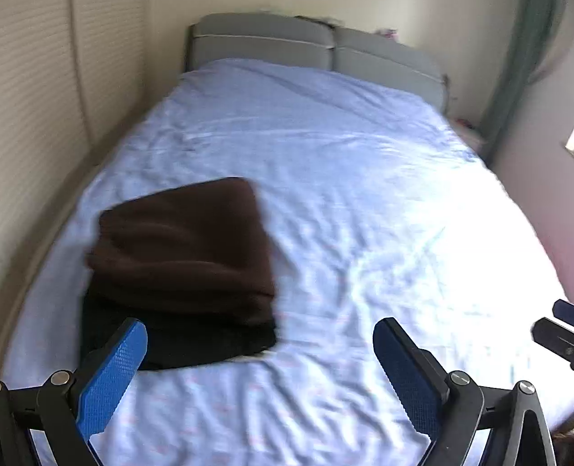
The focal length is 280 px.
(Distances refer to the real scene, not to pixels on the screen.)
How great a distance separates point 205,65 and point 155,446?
6.248 feet

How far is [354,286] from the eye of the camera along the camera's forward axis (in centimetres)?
53.6

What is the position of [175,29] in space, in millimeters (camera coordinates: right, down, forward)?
(-824, -1623, 1605)

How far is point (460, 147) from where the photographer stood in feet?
4.299

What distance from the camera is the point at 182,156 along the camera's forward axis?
77.9 cm

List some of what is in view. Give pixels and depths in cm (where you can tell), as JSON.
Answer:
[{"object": "bed", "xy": [308, 170], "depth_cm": 80.1}, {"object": "grey padded headboard", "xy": [308, 44], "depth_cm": 155.3}, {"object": "green curtain", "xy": [534, 26]}]

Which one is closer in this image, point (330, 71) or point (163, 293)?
point (163, 293)

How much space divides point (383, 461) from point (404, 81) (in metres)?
2.058

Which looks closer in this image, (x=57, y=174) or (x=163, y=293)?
(x=163, y=293)

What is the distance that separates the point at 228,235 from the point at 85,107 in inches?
60.46

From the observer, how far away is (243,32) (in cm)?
149.7

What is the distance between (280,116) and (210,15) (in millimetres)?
1300

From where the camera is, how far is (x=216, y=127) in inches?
37.11

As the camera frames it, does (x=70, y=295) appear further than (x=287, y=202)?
No

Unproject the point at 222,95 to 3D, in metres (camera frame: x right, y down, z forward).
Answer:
(-0.301, -0.671, 1.203)

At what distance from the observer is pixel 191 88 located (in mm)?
1267

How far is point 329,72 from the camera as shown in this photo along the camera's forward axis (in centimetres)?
153.9

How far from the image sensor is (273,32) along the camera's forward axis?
59.42 inches
